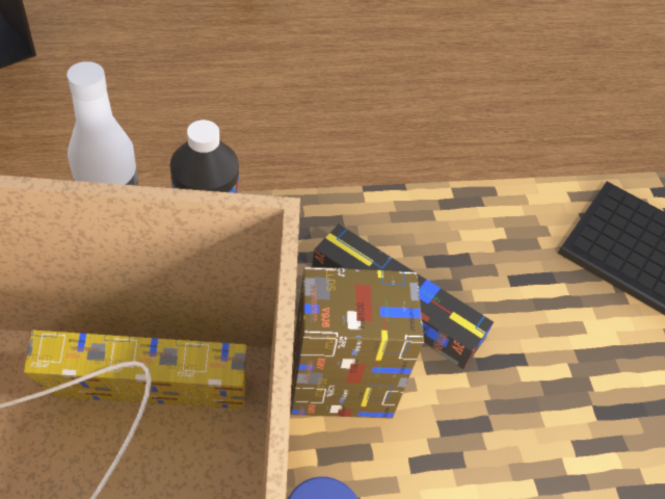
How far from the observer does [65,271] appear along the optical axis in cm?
65.9

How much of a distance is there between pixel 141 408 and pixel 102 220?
14.9 centimetres

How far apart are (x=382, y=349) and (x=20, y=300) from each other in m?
0.337

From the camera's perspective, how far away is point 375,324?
0.619 meters

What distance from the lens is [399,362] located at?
64.3cm

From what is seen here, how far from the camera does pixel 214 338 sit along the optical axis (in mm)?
748

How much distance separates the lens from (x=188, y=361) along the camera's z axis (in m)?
0.632

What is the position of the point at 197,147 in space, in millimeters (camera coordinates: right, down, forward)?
(-127, -96, 723)

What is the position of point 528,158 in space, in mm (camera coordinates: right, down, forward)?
(547, -254, 2175)

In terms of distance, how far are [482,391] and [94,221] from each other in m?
0.404

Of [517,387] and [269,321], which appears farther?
[517,387]

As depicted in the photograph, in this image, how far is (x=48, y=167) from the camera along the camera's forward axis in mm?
1972

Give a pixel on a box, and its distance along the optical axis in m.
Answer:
(354,341), 0.614 m

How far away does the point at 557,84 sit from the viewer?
237.7 cm

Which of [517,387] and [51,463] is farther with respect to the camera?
[517,387]

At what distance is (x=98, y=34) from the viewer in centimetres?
229.7

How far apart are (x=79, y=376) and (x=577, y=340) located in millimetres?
496
